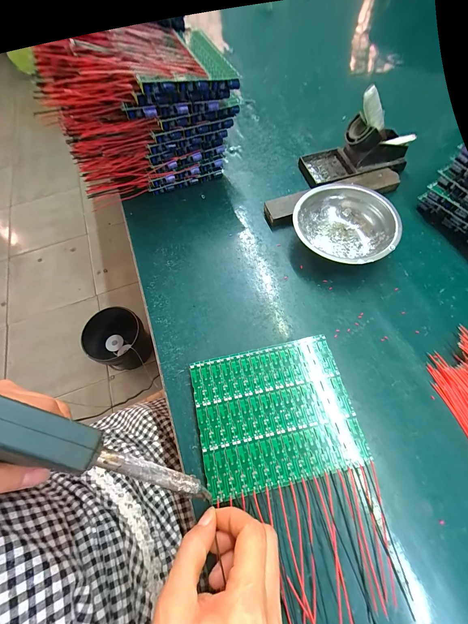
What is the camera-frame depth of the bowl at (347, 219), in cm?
34.2
